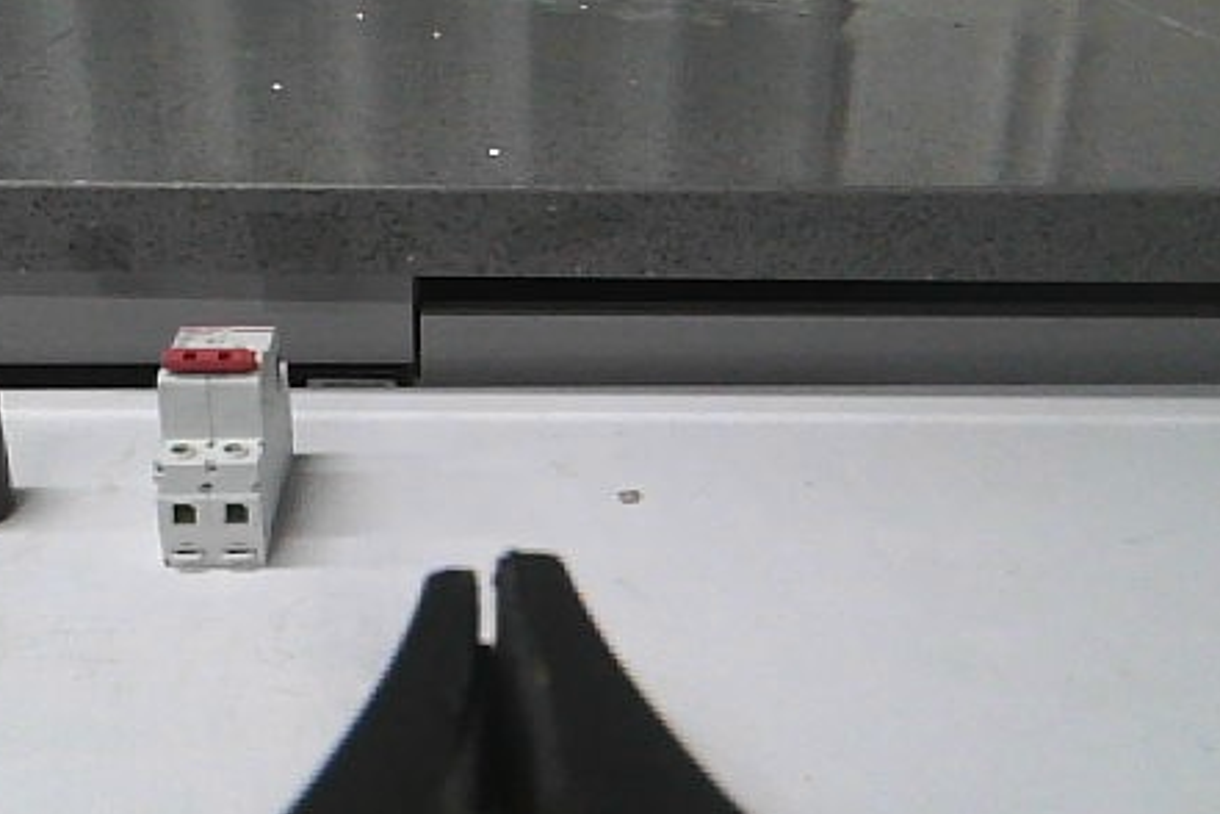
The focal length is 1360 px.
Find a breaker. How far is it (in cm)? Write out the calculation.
Position in the image: (222, 463)
Edge pixels: (222, 328), (222, 566)
Size in pixels = 566 − 328 = 238 px
Actual size ≈ 8.2 cm
Depth = focal length × actual size ÷ size in pixels = 1360 × 8.2 ÷ 238 = 46.9 cm
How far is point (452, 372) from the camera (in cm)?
59.8
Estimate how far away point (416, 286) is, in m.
0.580
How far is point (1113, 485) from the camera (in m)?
0.519
